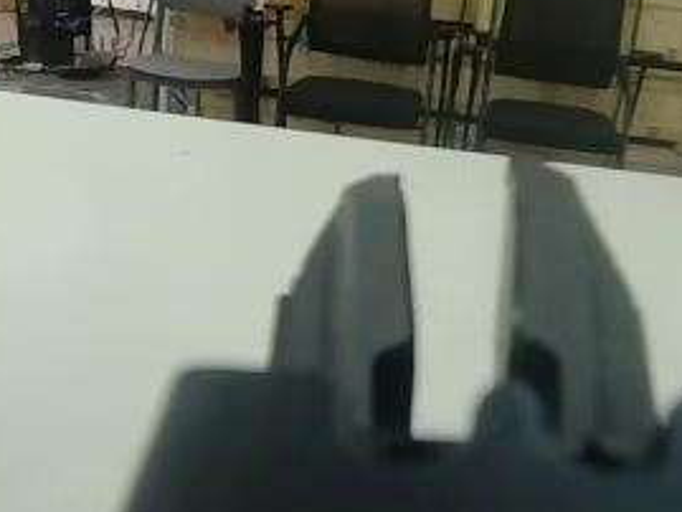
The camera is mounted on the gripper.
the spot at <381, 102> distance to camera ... 247.4 cm
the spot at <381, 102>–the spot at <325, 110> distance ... 18.5 cm
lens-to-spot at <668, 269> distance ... 42.3 cm
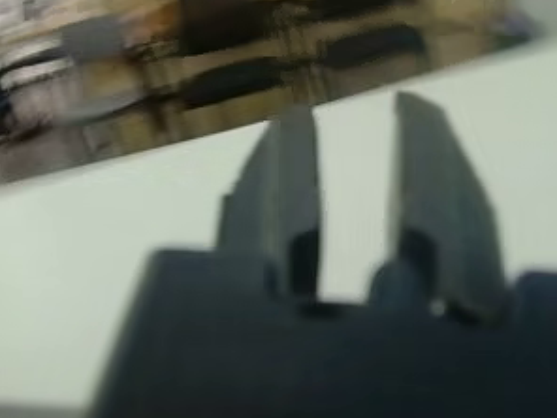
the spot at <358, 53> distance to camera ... 243.7 cm
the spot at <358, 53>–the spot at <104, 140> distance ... 123.4 cm
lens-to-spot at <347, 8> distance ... 257.1 cm
